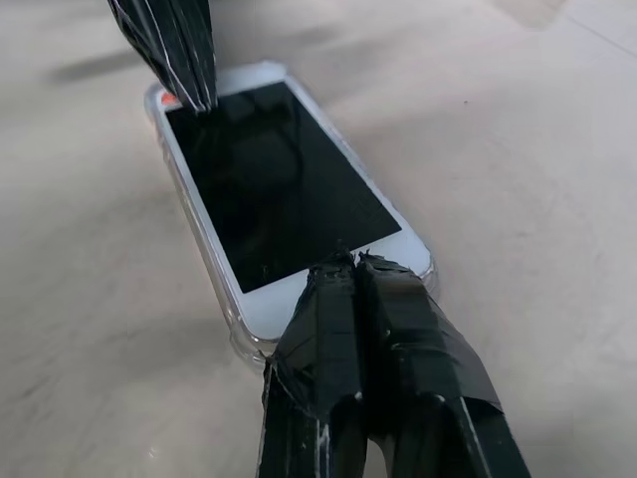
Question: what is distance of the spot at pixel (415,64) to the camera
Report lengths in m. Leave out the unit.
Answer: 0.160

Question: what is distance of the spot at pixel (604,323) to the camera
Report lengths in m. Leave out the unit.
Answer: 0.098

Question: what is distance of the spot at pixel (171,155) to the camera
Report lengths in m. Leave out the unit.
Answer: 0.124

Question: what is distance of the spot at pixel (452,193) to the camera
Report lengths in m. Leave out the unit.
Answer: 0.121

Question: what is distance of the spot at pixel (56,343) to the camera
Report lengths in m. Leave out the unit.
Answer: 0.093

Question: what is distance of the spot at pixel (123,301) to the camera
Report lengths in m. Leave out the unit.
Answer: 0.099

